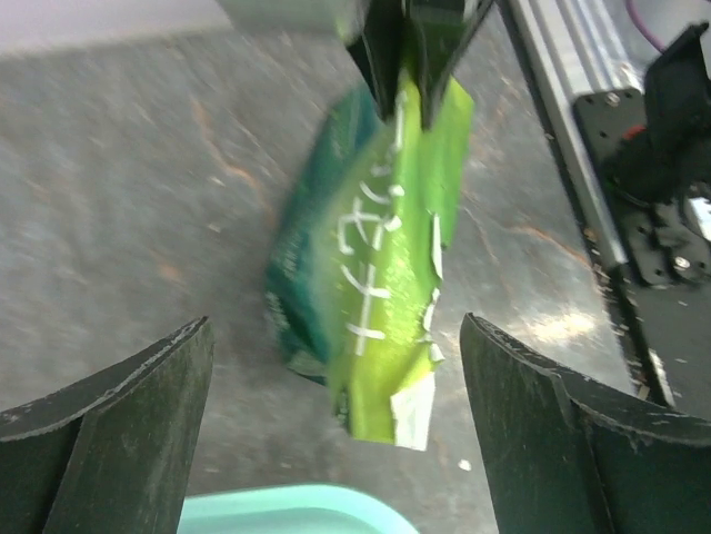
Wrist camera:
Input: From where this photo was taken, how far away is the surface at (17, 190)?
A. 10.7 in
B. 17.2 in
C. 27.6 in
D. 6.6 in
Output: B
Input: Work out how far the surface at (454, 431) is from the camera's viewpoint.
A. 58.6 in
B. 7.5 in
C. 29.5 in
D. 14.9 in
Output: D
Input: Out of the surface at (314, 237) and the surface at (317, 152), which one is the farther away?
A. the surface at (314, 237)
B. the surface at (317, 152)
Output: B
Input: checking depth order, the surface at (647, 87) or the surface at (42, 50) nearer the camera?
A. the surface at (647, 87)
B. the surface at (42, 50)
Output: A
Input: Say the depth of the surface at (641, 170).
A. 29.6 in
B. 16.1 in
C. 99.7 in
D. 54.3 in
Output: B
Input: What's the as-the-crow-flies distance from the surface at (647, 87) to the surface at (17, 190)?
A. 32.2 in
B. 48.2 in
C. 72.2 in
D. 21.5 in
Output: D
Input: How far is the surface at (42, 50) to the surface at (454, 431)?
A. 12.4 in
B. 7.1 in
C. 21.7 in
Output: C
